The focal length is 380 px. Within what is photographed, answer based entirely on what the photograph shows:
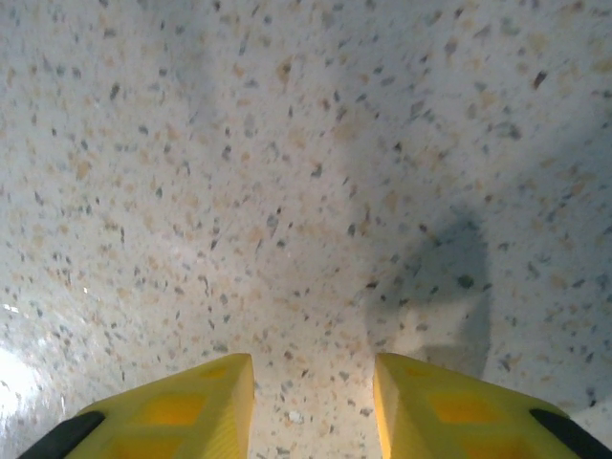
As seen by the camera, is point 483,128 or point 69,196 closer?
point 483,128

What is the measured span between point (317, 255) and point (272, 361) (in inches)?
1.38

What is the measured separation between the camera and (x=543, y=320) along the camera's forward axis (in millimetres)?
91

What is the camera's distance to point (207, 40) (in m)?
0.09

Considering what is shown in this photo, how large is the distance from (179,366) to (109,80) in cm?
8.4

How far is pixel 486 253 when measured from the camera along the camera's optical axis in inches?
3.56

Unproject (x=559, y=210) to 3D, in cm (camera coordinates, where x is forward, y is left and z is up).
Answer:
(8.5, -5.8, 0.5)

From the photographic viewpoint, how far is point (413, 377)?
76 mm

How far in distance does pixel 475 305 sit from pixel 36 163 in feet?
0.42

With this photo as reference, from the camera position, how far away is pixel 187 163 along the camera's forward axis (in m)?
0.10

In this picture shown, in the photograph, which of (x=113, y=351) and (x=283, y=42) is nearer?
(x=283, y=42)

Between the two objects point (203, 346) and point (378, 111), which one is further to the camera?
point (203, 346)

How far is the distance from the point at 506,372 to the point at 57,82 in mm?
143

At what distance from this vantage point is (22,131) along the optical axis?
10.8 centimetres

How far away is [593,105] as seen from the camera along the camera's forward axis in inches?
3.15

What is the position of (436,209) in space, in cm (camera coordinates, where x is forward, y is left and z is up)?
(9.1, -3.1, 0.6)

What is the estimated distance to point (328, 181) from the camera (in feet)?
0.31
